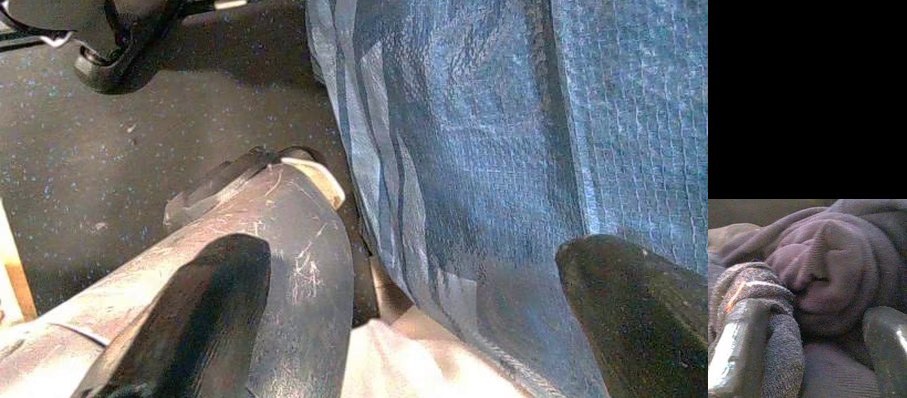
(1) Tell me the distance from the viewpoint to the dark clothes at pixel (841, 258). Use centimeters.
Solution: 10.5 centimetres.
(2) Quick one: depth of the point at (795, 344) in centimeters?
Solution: 9.9 centimetres.
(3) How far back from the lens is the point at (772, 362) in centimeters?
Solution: 9.0 centimetres.
